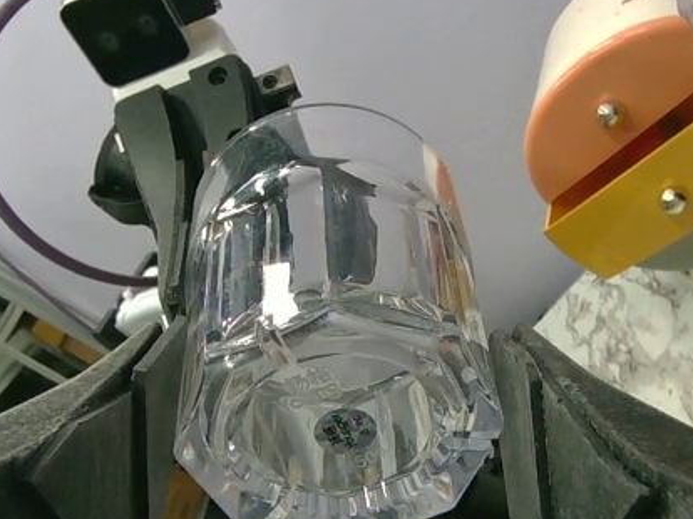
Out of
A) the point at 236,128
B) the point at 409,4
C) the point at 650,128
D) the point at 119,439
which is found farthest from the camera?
the point at 409,4

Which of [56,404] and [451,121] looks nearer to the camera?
[56,404]

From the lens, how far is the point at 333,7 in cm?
76.1

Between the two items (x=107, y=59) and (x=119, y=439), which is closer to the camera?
(x=119, y=439)

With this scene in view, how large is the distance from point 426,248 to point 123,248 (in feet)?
2.63

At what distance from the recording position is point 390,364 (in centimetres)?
12.2

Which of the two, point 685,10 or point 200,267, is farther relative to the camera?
point 685,10

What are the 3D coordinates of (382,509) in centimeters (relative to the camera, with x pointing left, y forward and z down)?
(-0.7, 13.2, 5.0)

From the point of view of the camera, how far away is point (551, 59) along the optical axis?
1.925ft

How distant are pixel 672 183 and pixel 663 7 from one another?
13.4 centimetres

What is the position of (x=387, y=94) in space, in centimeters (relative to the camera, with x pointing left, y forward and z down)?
(-5.1, 80.1, -20.2)

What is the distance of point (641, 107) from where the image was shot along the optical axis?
50.9 centimetres

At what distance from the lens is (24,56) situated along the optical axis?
784 mm

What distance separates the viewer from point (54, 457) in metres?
0.07

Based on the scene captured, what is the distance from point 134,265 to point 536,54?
582 millimetres

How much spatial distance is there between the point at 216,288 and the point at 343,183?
38 millimetres

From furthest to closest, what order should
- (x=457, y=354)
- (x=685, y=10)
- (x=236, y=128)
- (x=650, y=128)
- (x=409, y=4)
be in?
1. (x=409, y=4)
2. (x=650, y=128)
3. (x=685, y=10)
4. (x=236, y=128)
5. (x=457, y=354)

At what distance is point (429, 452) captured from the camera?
0.13 m

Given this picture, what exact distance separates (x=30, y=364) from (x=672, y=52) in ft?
9.13

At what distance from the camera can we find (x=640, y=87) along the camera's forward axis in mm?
500

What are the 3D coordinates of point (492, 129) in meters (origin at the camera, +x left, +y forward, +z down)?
(-0.184, 0.811, -0.162)

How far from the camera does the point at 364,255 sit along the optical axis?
0.13m

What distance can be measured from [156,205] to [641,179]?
408mm
